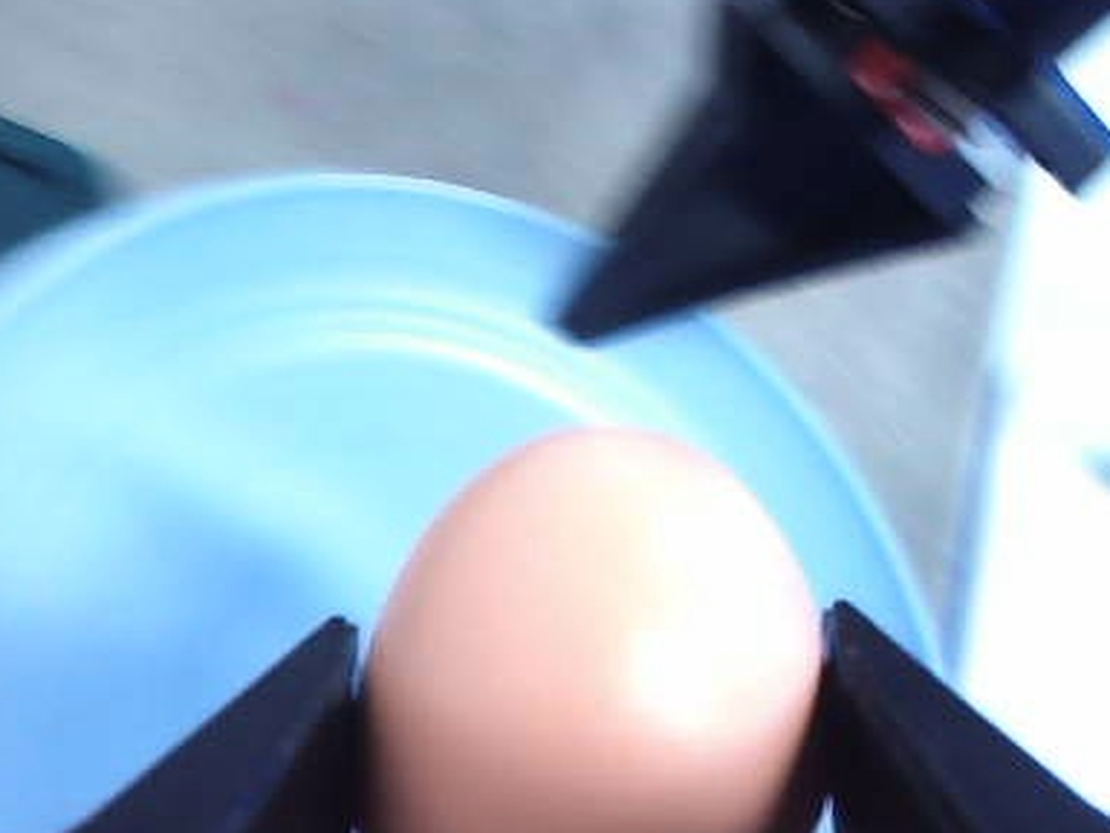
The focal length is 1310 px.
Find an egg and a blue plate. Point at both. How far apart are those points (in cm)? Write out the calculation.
Egg: pixel (594, 663), depth ≈ 9.9 cm
Blue plate: pixel (171, 438), depth ≈ 23.9 cm
Offset in the image plane ≈ 7.8 cm
Depth offset = 23.9 − 9.9 = 14.0 cm
Distance = √(offset in the image plane² + depth offset²) = √(7.8² + 14.0²) = 16.0 cm
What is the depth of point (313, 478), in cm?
24.7
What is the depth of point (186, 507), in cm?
23.7
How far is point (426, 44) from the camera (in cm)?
46.2
